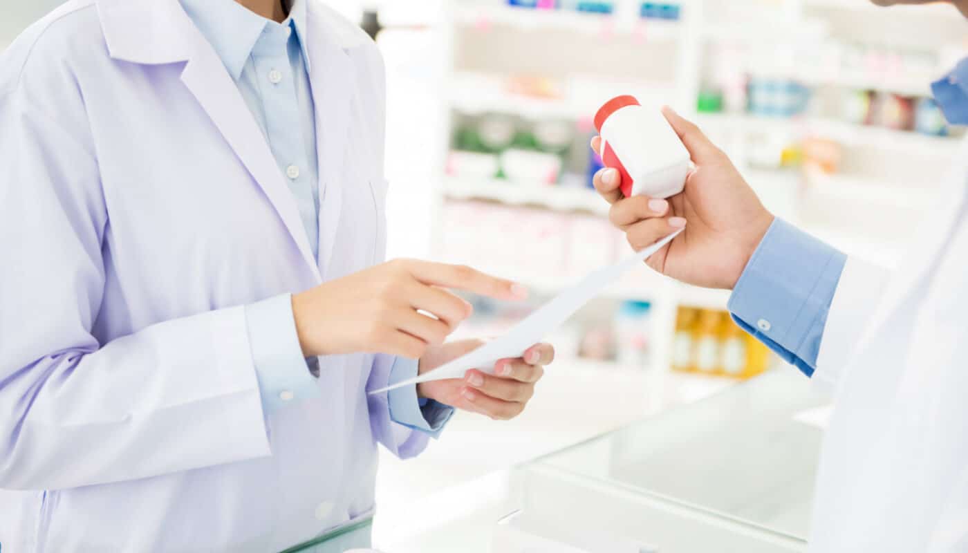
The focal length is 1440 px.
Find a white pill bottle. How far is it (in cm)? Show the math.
Pixel: (641, 148)
Edge pixels: (607, 101), (675, 193)
Size in pixels = √((675 - 607)² + (193 - 101)²) = 114 px
Actual size ≈ 8.3 cm
Depth = focal length · actual size / size in pixels = 1440 · 8.3 / 114 = 104.8 cm
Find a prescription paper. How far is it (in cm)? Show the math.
Pixel: (535, 323)
Edge pixels: (370, 393), (680, 231)
Size in pixels = √((680 - 370)² + (393 - 231)²) = 350 px
Actual size ≈ 22.3 cm
Depth = focal length · actual size / size in pixels = 1440 · 22.3 / 350 = 91.7 cm
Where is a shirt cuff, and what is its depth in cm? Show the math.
Pixel: (788, 292)
Edge pixels: (784, 359), (792, 225)
Size in pixels = √((792 - 784)² + (359 - 225)²) = 134 px
Actual size ≈ 10.5 cm
Depth = focal length · actual size / size in pixels = 1440 · 10.5 / 134 = 112.8 cm
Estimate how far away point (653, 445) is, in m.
1.21
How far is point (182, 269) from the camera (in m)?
1.00
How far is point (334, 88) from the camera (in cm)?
111.8
